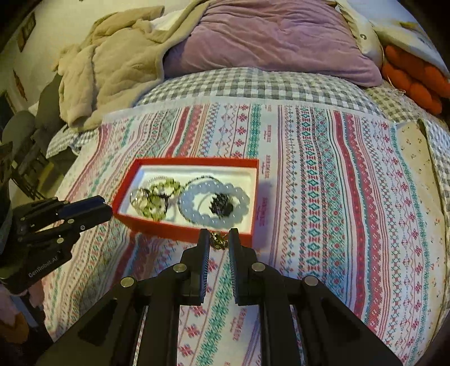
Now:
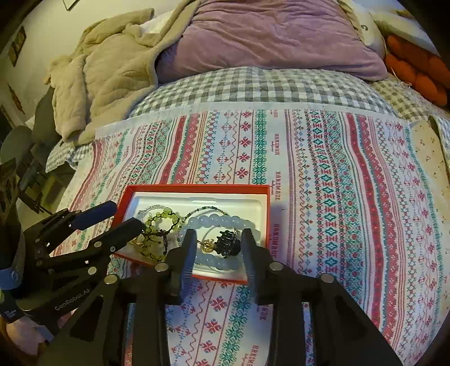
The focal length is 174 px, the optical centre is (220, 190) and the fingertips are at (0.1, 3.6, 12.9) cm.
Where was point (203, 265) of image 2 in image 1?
[198, 224]
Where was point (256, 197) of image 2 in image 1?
[247, 170]
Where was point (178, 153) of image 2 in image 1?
[181, 138]
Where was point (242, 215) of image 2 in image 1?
[235, 183]
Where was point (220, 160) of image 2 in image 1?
[218, 144]
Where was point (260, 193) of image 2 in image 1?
[251, 167]
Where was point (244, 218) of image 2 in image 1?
[236, 185]
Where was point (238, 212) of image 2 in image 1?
[231, 181]
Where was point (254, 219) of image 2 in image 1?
[244, 187]
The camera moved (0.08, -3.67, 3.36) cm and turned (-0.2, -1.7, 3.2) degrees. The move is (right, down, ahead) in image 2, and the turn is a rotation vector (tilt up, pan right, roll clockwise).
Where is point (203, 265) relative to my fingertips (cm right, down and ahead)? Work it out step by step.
Same point in image 1: (198, 224)
Lens distortion: too large to triangulate
Estimated depth ≈ 15.6 cm
Right of the camera ≈ -1.7 cm
Down from the camera ≈ 7.2 cm
Offset = (right, down, depth) - fingertips = (-1.7, 7.2, 15.6) - (0.1, 3.6, 12.9) = (-1.8, 3.6, 2.7) cm
Between the fingers? no
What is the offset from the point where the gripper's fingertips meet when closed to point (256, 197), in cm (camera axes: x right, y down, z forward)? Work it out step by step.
Same point in image 1: (247, 170)
Lens distortion: small
Without the rotation = (247, 170) rotated by (0.2, 1.7, -3.2) degrees = (251, 168)
Parallax in y = 168 - 197 = -29 px
Pixels from centre = 168 - 190 = -22 px
Depth = (focal length · move down - pixels from centre · move ahead) / parallax = (174 · (-3.67) - (-22) · 3.36) / (-29) = (-638.58 - (-73.92)) / (-29) = -564.66 / (-29) = 19.5 cm
Right of the camera = (x - centre x) · depth / focal length = (256 - 220) · 19.5 / 174 = 4.0 cm
Down from the camera = (y - centre y) · depth / focal length = (197 - 190) · 19.5 / 174 = 0.8 cm
Offset = (right, down, depth) - fingertips = (4.0, 0.8, 19.5) - (0.1, 3.6, 12.9) = (3.9, -2.8, 6.6) cm
Between the fingers? no
